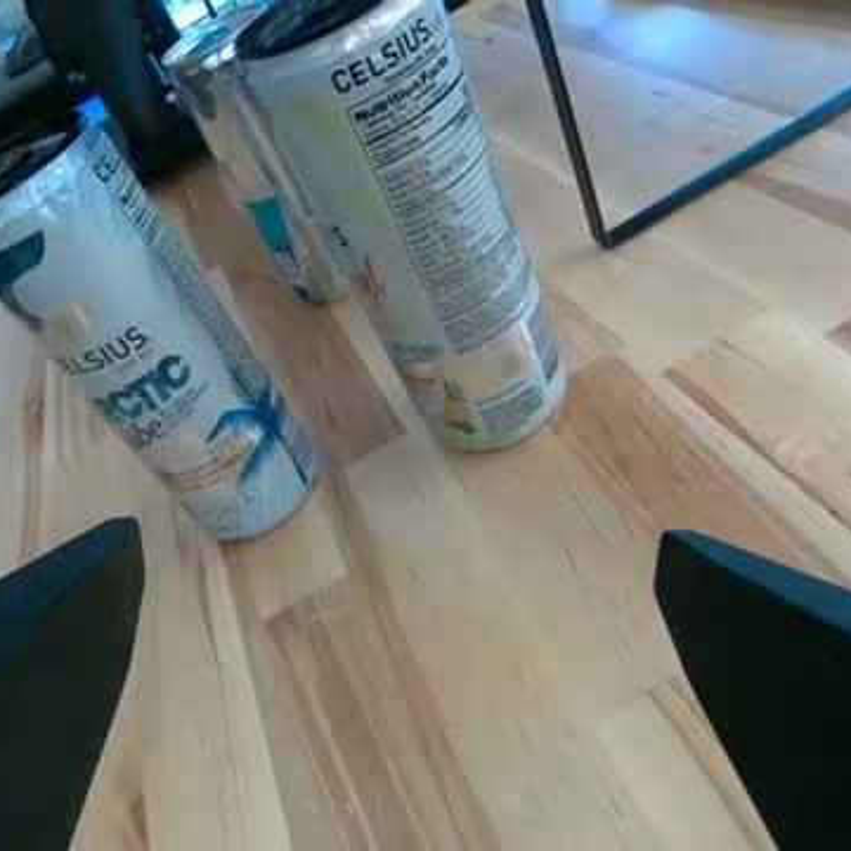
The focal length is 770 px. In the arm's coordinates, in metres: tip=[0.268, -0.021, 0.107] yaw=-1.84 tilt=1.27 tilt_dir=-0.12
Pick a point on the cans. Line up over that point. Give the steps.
Cans: pixel (154, 334)
Spot straight below the gripper: below the picture
Offset right in the picture ≈ -0.084 m
Offset up in the picture ≈ 0.131 m
Picture right, in the arm's axes = (cos(yaw), sin(yaw)) = (cos(-1.84), sin(-1.84)) = (-0.266, -0.964)
Picture up, in the arm's axes = (-sin(yaw), cos(yaw)) = (0.964, -0.266)
Move = offset right × picture right + offset up × picture up = -0.084 × (-0.266, -0.964) + 0.131 × (0.964, -0.266) = (0.149, 0.046) m
Goal = tip + move = (0.268, -0.021) + (0.149, 0.046) = (0.417, 0.025) m
Distance to move = √(0.149² + 0.046²) = 0.156 m
Lined up before the move (within 0.02 m)? 0.156 ≥ 0.02, so no
